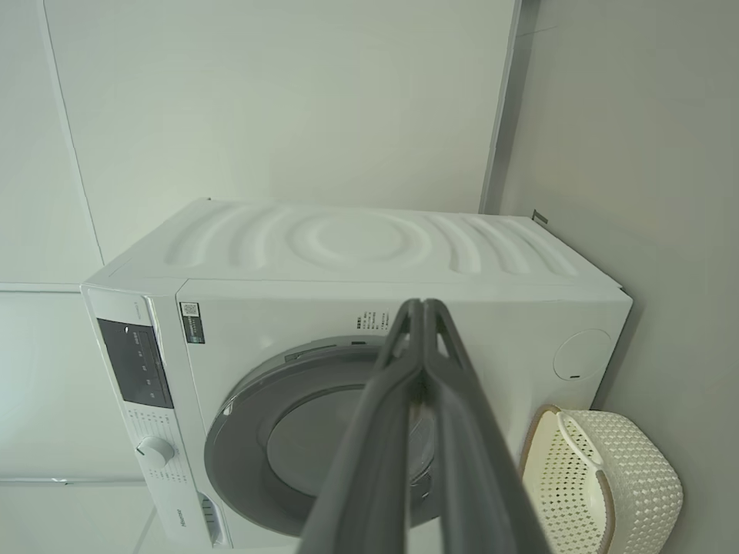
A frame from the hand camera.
Which is closest to the camera between the spot at pixel x=444, y=80 and the spot at pixel x=128, y=334?
(A) the spot at pixel x=444, y=80
(B) the spot at pixel x=128, y=334
=> B
Farther one, the spot at pixel x=88, y=136 or the spot at pixel x=247, y=358?
(A) the spot at pixel x=247, y=358
(B) the spot at pixel x=88, y=136
=> B
Is the spot at pixel x=633, y=162 more remote from the camera than the spot at pixel x=39, y=198?
(A) No
(B) Yes
=> A
Quick sanity check: the spot at pixel x=600, y=223 more than 31 cm out from the camera?
(A) Yes
(B) No
=> A
How far would I have to move to get from the spot at pixel x=600, y=223 to the spot at pixel x=633, y=162 in a straight line?
(A) 7 cm
(B) 12 cm
=> B
Length of the straight line joining the spot at pixel x=88, y=136 and the spot at pixel x=39, y=198?
(A) 59 cm
(B) 24 cm
(C) 38 cm
(D) 94 cm
=> B
